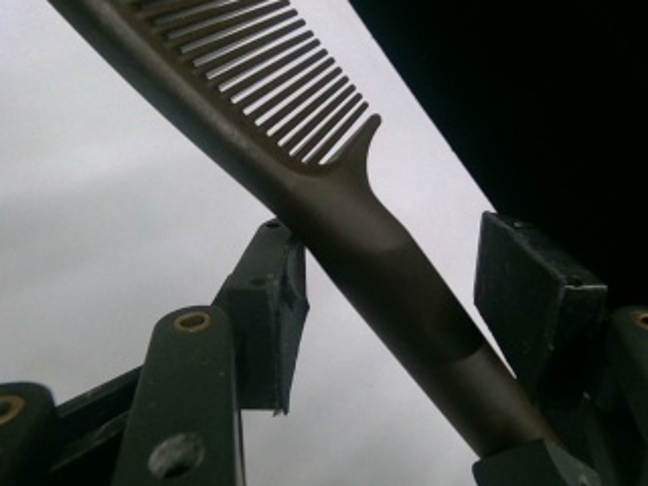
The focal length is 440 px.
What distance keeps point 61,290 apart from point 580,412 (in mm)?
180

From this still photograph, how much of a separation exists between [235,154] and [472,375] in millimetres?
61

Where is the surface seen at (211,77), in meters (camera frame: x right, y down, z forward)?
(-0.020, -0.029, 0.078)

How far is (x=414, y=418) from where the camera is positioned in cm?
24.3

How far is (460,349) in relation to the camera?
8.4 cm

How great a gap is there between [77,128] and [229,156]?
16.6 cm

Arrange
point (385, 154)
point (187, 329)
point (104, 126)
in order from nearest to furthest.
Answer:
point (187, 329) < point (104, 126) < point (385, 154)

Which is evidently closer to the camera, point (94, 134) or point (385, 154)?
point (94, 134)

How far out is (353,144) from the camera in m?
0.091

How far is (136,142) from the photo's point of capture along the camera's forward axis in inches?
8.74

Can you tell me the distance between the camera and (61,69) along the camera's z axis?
217 millimetres

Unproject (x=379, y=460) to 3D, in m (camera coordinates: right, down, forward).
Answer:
(0.029, 0.111, 0.221)

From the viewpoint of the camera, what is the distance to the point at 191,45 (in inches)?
3.06

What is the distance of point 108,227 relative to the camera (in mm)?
197

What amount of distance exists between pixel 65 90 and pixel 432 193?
0.815 ft

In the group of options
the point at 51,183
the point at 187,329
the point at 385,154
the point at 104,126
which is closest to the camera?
the point at 187,329

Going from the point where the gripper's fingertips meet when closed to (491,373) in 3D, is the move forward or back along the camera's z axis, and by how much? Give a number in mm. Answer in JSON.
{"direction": "back", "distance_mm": 26}

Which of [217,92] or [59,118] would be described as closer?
[217,92]

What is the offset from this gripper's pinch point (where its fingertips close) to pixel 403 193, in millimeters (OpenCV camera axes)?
(44, -39, 214)

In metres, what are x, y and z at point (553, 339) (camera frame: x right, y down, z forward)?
(0.042, 0.017, 0.077)

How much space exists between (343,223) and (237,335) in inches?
1.09

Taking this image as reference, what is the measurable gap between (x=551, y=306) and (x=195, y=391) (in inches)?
2.41

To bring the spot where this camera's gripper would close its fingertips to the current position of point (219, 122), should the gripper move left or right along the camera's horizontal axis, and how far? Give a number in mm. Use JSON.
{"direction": "left", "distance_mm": 34}

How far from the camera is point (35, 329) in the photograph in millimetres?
167

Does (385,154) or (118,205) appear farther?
(385,154)

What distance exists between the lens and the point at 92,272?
186 mm

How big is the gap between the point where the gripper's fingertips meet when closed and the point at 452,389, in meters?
0.038
